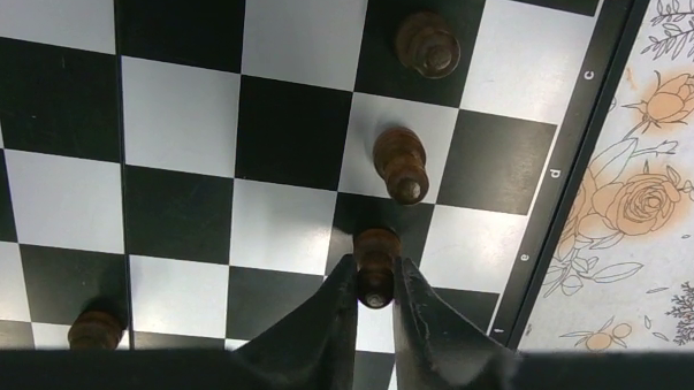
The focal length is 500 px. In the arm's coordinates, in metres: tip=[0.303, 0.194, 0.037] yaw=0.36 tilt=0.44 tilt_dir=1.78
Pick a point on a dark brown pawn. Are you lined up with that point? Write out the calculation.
Dark brown pawn: at (376, 242)
Where the gripper would land: (377, 268)
Offset right in the picture ≈ 0.000 m
Offset up in the picture ≈ 0.003 m
Picture right, in the arm's axes = (cos(yaw), sin(yaw)) = (cos(0.36), sin(0.36)) = (0.936, 0.352)
Picture up, in the arm's axes = (-sin(yaw), cos(yaw)) = (-0.352, 0.936)
Move = offset right * picture right + offset up * picture up = 0.000 * (0.936, 0.352) + 0.003 * (-0.352, 0.936) = (-0.001, 0.003) m
Goal = tip + move = (0.303, 0.194) + (-0.001, 0.003) = (0.302, 0.197) m
Distance to move = sqrt((-0.001)^2 + 0.003^2) = 0.003 m
Lined up (within 0.02 m)? 0.003 < 0.02, so yes
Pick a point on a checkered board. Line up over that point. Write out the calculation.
Checkered board: at (150, 83)
Where the gripper would land: (377, 268)
Offset right in the picture ≈ -0.061 m
Offset up in the picture ≈ 0.054 m
Picture right, in the arm's axes = (cos(yaw), sin(yaw)) = (cos(0.36), sin(0.36)) = (0.936, 0.352)
Picture up, in the arm's axes = (-sin(yaw), cos(yaw)) = (-0.352, 0.936)
Move = offset right * picture right + offset up * picture up = -0.061 * (0.936, 0.352) + 0.054 * (-0.352, 0.936) = (-0.076, 0.029) m
Goal = tip + move = (0.303, 0.194) + (-0.076, 0.029) = (0.227, 0.223) m
Distance to move = sqrt((-0.076)^2 + 0.029^2) = 0.081 m
Already lined up (within 0.02 m)? 0.081 >= 0.02, so no
